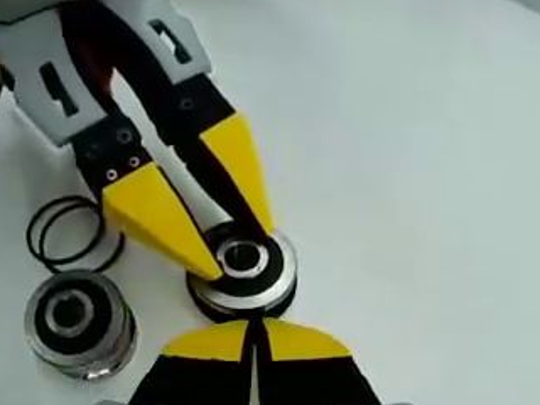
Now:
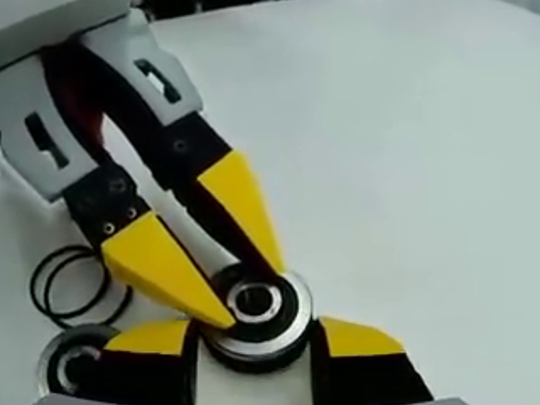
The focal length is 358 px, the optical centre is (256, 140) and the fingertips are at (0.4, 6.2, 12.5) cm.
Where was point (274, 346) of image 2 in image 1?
[256, 301]
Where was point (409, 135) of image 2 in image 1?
[411, 123]
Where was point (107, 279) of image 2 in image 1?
[101, 229]
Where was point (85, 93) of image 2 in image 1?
[99, 48]
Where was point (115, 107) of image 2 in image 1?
[127, 63]
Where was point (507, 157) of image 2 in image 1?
[504, 157]
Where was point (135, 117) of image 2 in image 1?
[146, 74]
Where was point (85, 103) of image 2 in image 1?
[98, 57]
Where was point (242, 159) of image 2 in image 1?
[244, 121]
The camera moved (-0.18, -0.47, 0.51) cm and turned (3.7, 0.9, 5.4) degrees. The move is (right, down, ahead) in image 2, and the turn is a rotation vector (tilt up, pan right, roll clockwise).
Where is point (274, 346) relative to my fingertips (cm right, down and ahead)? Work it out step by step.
In image 1: (256, 301)
Lens distortion: too large to triangulate
Depth ≈ 10.5 cm
Right of the camera ≈ 0.6 cm
Down from the camera ≈ 6.8 cm
From the fingertips = (right, down, depth) - fingertips = (0.6, 6.8, 10.5) - (0.4, 6.2, 12.5) = (0.2, 0.6, -2.0) cm
Is that point where the fingertips would close? yes
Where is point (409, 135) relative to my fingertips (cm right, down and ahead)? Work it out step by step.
In image 1: (411, 123)
Lens distortion: small
Corrected for the turn = (411, 123) rotated by (-3.7, -0.9, -5.4) degrees = (403, 132)
Shift in x = 403 - 409 = -6 px, too small to triangulate
Depth ≈ 22.9 cm
Right of the camera ≈ 10.4 cm
Down from the camera ≈ -0.3 cm
From the fingertips = (right, down, depth) - fingertips = (10.4, -0.3, 22.9) - (0.4, 6.2, 12.5) = (10.0, -6.5, 10.4) cm
Is that point where the fingertips would close? no
